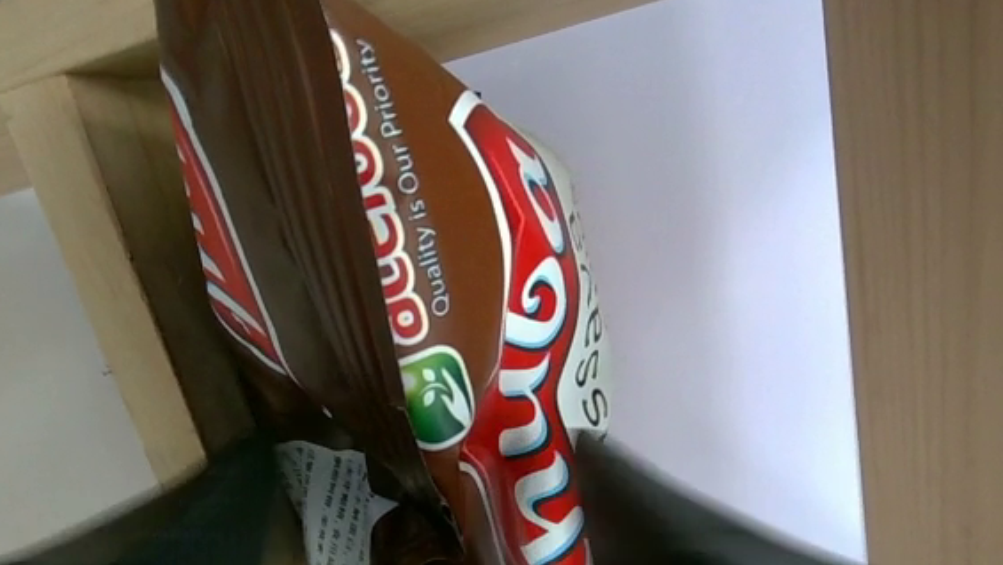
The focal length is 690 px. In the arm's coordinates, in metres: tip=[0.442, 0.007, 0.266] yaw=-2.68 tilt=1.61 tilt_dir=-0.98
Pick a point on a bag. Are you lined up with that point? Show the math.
Bag: pixel (455, 340)
Spot straight below the gripper: left of the image
Offset right in the image ~ -0.043 m, ignoring height (the point only appears right of the landing spot because of the viewpoint)
Offset up in the image ~ -0.018 m
Image right, in the arm's axes = (cos(yaw), sin(yaw)) = (cos(-2.68), sin(-2.68)) = (-0.895, -0.445)
Image up, in the arm's axes = (-sin(yaw), cos(yaw)) = (0.445, -0.895)
Move = offset right * image right + offset up * image up = -0.043 * (-0.895, -0.445) + (-0.018) * (0.445, -0.895) = (0.030, 0.035) m
Goal = tip + move = (0.442, 0.007) + (0.030, 0.035) = (0.472, 0.042) m
Length of the move = sqrt(0.030**2 + 0.035**2) = 0.046 m
Lined up (within 0.02 m)? 0.046 >= 0.02, so no
